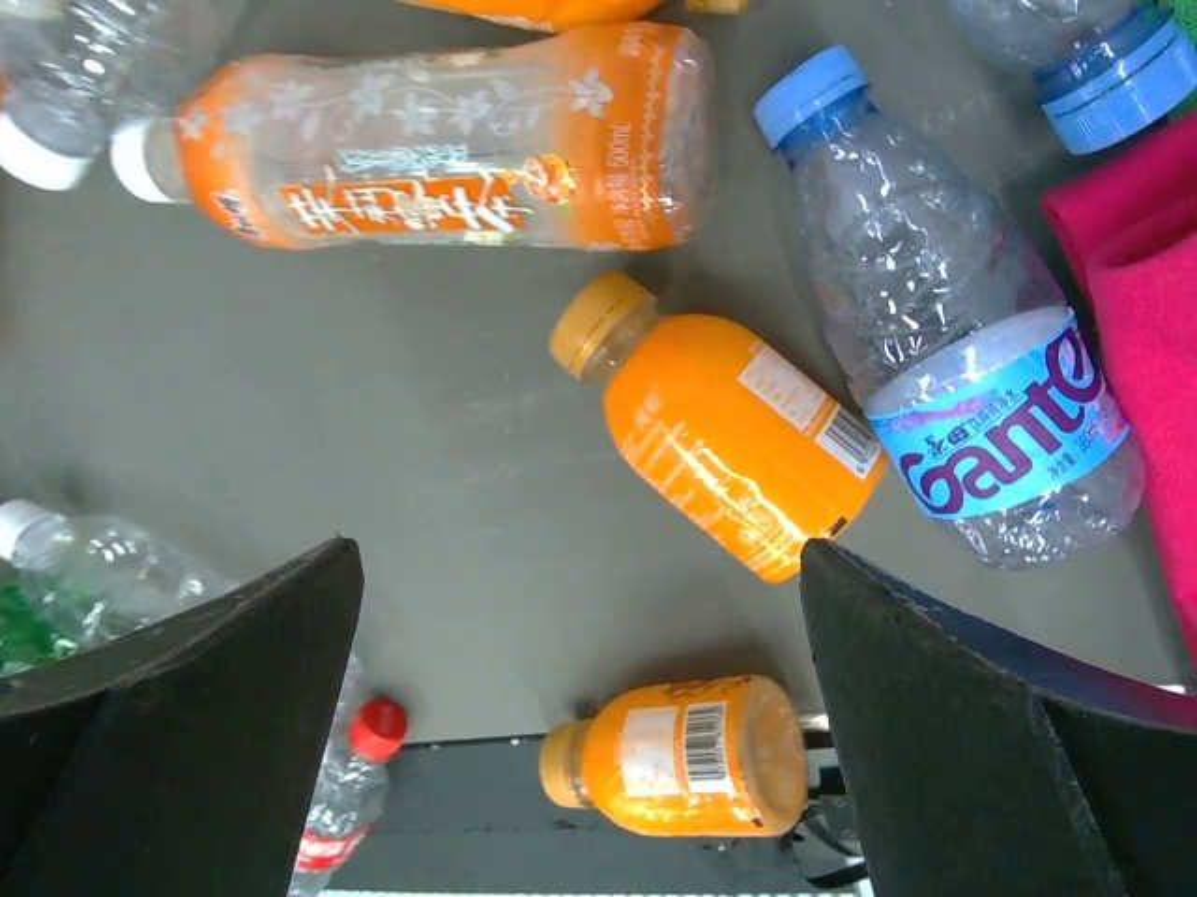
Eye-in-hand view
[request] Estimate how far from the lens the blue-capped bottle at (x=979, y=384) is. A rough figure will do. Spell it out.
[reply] twenty centimetres
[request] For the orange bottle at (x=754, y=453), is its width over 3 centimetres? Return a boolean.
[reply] true
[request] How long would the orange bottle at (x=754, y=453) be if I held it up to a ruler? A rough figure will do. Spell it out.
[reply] twelve centimetres
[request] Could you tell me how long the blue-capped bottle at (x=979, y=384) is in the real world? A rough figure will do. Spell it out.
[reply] sixteen centimetres
